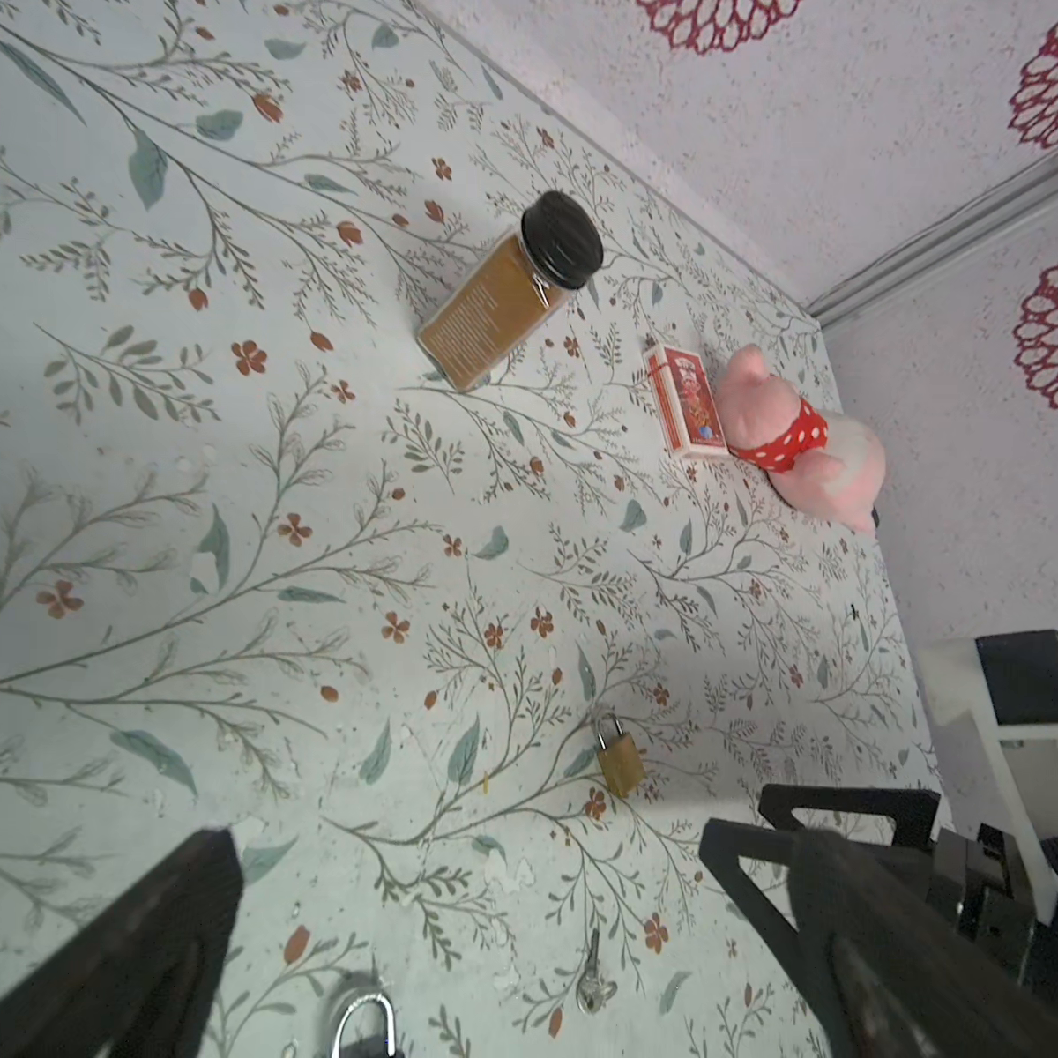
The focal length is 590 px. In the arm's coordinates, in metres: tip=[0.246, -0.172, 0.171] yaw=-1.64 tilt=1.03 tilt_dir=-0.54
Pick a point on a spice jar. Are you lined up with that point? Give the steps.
Spice jar: pixel (539, 266)
Spot straight below the gripper: (225, 829)
Error right in the image ≈ 0.075 m
Error up in the image ≈ 0.224 m
Image right, in the arm's axes = (cos(yaw), sin(yaw)) = (cos(-1.64), sin(-1.64)) = (-0.069, -0.998)
Image up, in the arm's axes = (-sin(yaw), cos(yaw)) = (0.998, -0.069)
Move = error right · image right + error up · image up = 0.075 · (-0.069, -0.998) + 0.224 · (0.998, -0.069) = (0.218, -0.090) m
Goal = tip + move = (0.246, -0.172) + (0.218, -0.090) = (0.464, -0.262) m
Distance to move = √(0.218² + (-0.090)²) = 0.236 m
Lined up (within 0.02 m)? 0.236 ≥ 0.02, so no
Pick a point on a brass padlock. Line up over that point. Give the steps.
Brass padlock: pixel (621, 762)
Spot straight below the gripper: (225, 829)
Error right in the image ≈ 0.200 m
Error up in the image ≈ 0.025 m
Image right, in the arm's axes = (cos(yaw), sin(yaw)) = (cos(-1.64), sin(-1.64)) = (-0.069, -0.998)
Image up, in the arm's axes = (-sin(yaw), cos(yaw)) = (0.998, -0.069)
Move = error right · image right + error up · image up = 0.200 · (-0.069, -0.998) + 0.025 · (0.998, -0.069) = (0.011, -0.201) m
Goal = tip + move = (0.246, -0.172) + (0.011, -0.201) = (0.257, -0.373) m
Distance to move = √(0.011² + (-0.201)²) = 0.201 m
Already lined up (within 0.02 m)? 0.201 ≥ 0.02, so no
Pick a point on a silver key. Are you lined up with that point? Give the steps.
Silver key: pixel (597, 989)
Spot straight below the gripper: (225, 829)
Error right in the image ≈ 0.185 m
Error up in the image ≈ -0.073 m
Image right, in the arm's axes = (cos(yaw), sin(yaw)) = (cos(-1.64), sin(-1.64)) = (-0.069, -0.998)
Image up, in the arm's axes = (-sin(yaw), cos(yaw)) = (0.998, -0.069)
Move = error right · image right + error up · image up = 0.185 · (-0.069, -0.998) + (-0.073) · (0.998, -0.069) = (-0.086, -0.180) m
Goal = tip + move = (0.246, -0.172) + (-0.086, -0.180) = (0.160, -0.352) m
Distance to move = √((-0.086)² + (-0.180)²) = 0.199 m
Lined up (within 0.02 m)? 0.199 ≥ 0.02, so no
